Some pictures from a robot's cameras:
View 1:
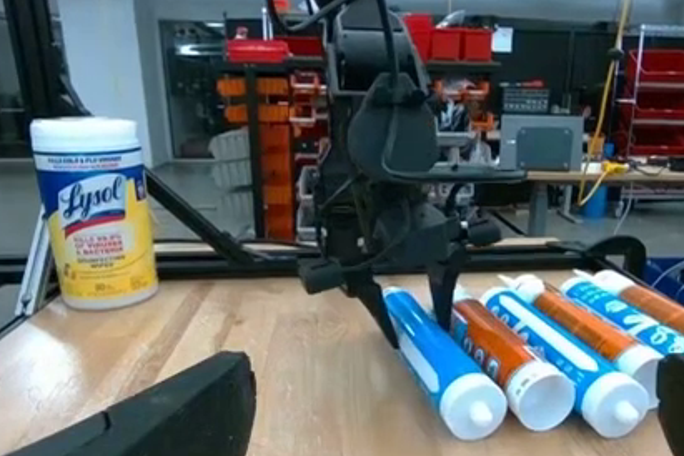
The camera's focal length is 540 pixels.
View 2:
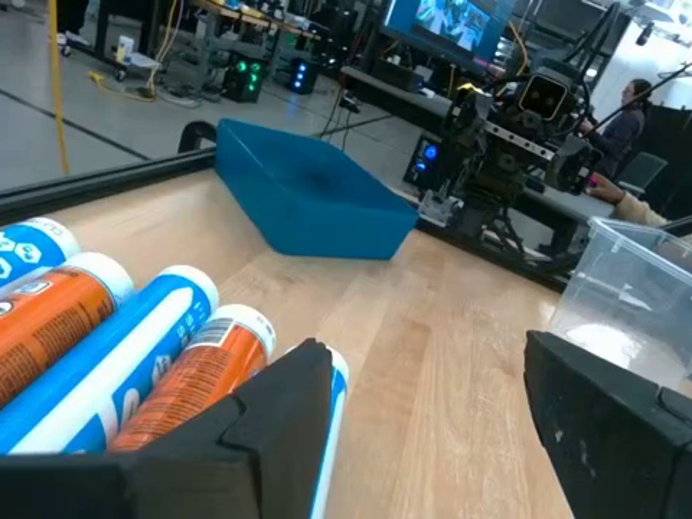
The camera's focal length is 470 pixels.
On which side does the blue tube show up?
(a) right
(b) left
b
